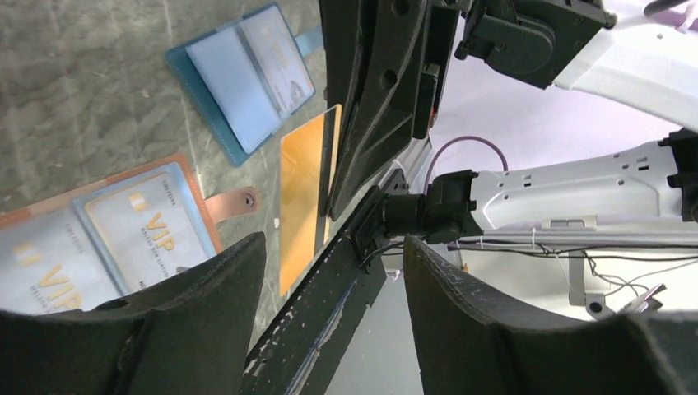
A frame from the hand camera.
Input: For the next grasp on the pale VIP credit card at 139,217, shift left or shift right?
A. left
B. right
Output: A.
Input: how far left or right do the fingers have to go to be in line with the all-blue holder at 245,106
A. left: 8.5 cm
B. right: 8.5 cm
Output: A.
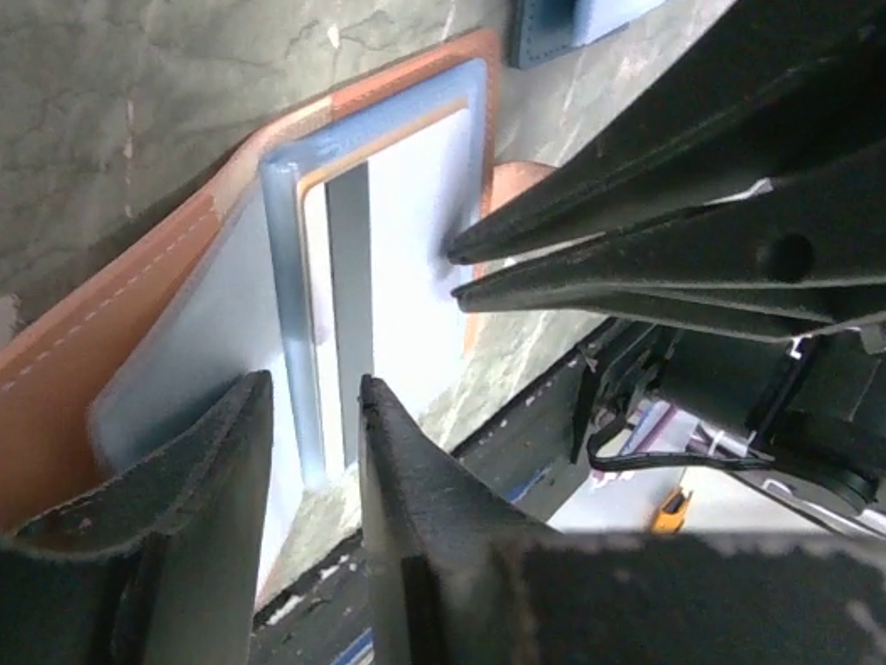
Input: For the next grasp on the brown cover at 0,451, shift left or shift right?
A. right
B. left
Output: B.
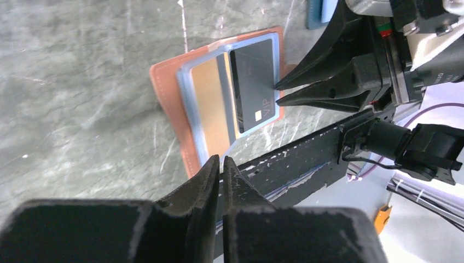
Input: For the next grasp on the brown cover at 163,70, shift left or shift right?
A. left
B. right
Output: A.
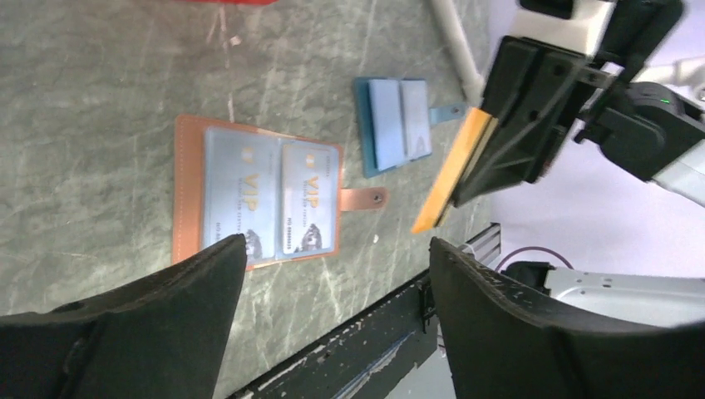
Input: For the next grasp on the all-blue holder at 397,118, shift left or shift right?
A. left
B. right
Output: B.
